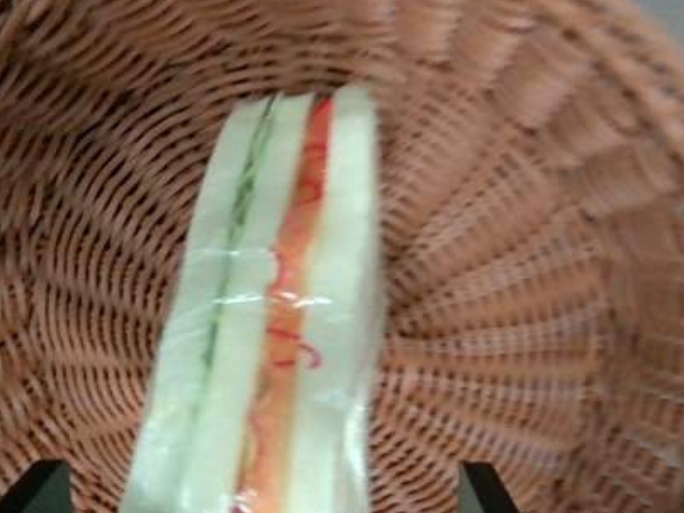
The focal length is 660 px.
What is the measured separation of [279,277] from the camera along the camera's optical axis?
0.17 meters

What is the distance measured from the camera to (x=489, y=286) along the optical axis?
0.23m

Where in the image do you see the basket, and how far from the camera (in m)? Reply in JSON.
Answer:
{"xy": [567, 286], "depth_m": 0.227}

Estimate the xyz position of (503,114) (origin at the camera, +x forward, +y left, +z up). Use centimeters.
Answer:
(21.2, -5.1, 4.5)

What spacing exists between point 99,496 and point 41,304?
0.08m

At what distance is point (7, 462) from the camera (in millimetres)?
251

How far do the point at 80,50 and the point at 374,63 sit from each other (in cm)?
9.3

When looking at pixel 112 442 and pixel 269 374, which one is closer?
pixel 269 374

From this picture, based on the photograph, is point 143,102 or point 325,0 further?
point 143,102

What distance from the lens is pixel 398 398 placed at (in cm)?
24.4

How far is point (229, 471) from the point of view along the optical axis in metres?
0.15

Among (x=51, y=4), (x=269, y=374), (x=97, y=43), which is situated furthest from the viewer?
(x=97, y=43)

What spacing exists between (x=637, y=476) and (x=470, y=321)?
74 mm

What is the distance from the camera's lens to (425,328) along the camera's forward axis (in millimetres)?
235

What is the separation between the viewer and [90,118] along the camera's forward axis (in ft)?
0.75

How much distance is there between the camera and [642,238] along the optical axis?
0.668 ft

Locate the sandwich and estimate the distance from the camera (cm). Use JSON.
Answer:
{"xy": [274, 405], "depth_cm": 15.4}

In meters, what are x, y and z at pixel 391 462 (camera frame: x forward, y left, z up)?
(0.254, -0.019, -0.079)
